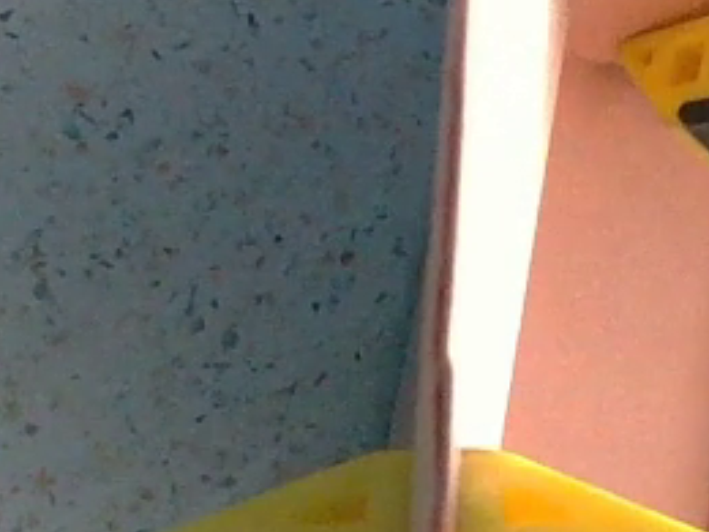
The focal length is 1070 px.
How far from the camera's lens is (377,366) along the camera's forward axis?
0.724 ft

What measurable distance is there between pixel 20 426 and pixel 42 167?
0.141 feet

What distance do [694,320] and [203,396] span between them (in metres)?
0.12

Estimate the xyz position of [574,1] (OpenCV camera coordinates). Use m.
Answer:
(0.045, -0.054, 0.212)

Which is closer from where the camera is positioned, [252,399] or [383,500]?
[383,500]

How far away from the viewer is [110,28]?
18.7 centimetres

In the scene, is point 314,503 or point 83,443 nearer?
point 314,503

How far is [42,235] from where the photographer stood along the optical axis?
0.603 ft

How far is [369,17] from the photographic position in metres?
0.21

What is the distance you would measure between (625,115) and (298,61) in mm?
81

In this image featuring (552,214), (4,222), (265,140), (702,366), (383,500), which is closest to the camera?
(383,500)

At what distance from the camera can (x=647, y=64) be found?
0.717 feet

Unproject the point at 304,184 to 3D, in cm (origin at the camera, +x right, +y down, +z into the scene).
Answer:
(-1.0, -1.6, 20.9)

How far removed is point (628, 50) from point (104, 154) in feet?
0.36

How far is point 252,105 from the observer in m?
0.20

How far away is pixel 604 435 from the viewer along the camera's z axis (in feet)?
0.78

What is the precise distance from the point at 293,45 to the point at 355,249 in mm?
43

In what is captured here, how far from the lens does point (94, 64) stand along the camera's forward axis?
186mm

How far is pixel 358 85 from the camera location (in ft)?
0.70

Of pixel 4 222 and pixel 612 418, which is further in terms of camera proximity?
pixel 612 418

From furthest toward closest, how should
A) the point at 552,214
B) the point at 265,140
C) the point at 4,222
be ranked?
the point at 552,214 > the point at 265,140 > the point at 4,222

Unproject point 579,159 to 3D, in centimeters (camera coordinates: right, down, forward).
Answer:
(5.0, -2.4, 23.5)

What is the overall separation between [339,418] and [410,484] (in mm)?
134
